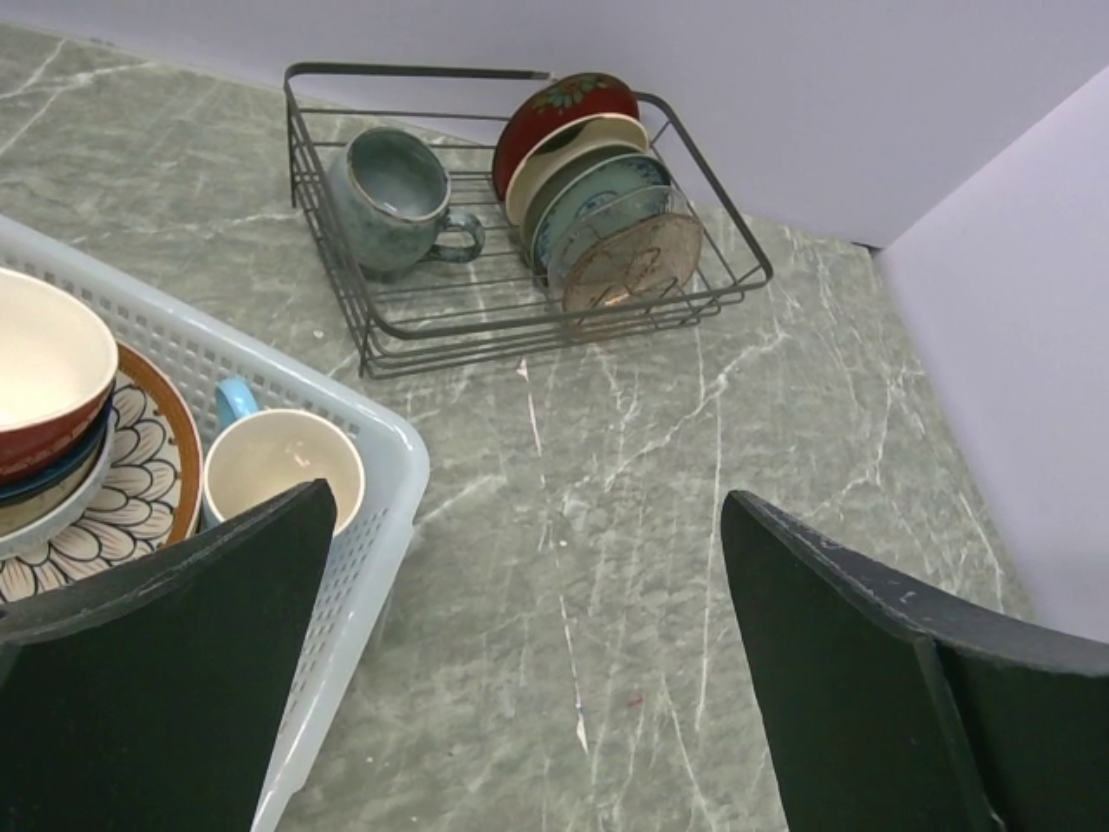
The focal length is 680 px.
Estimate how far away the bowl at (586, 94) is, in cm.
60.4
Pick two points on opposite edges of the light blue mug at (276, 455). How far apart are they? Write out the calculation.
Actual span ≈ 7.8 cm
Opposite edges: (210, 451), (360, 461)
Apparent span = √((360 - 210)² + (461 - 451)²) = 150 px
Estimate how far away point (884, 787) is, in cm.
7.6
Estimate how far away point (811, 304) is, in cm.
86.2
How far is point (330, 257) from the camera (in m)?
0.568
